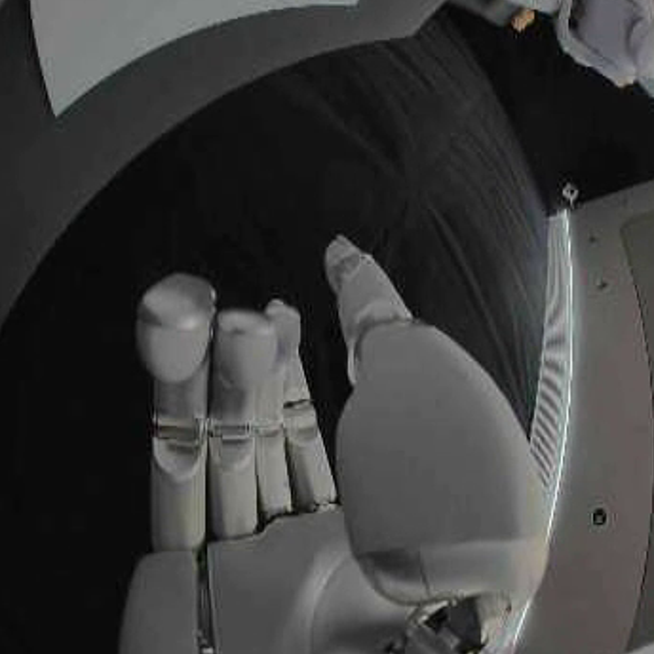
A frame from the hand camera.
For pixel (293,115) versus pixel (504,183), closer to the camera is pixel (293,115).
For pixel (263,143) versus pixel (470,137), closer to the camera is pixel (263,143).
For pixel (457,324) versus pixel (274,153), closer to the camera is pixel (274,153).
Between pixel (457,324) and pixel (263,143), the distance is 90 cm.
